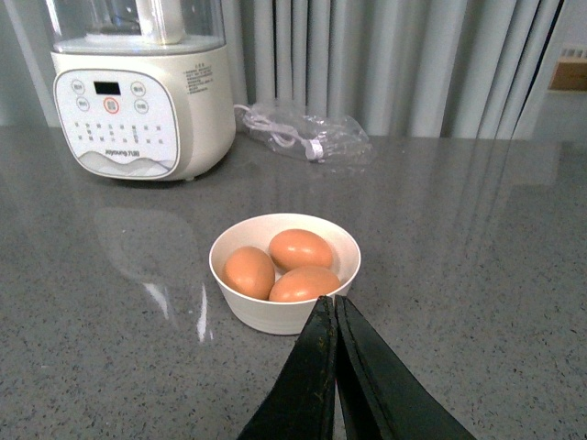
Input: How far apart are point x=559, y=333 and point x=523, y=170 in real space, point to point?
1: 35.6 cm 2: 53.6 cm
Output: 1
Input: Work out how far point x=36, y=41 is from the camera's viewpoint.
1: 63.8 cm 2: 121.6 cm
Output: 1
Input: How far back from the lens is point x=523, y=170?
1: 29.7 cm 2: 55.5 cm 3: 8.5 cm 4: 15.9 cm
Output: 2
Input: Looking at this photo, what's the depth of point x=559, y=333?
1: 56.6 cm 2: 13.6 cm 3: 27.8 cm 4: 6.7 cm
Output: 3
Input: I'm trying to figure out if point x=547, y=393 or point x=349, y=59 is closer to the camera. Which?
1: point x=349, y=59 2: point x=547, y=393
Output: 2
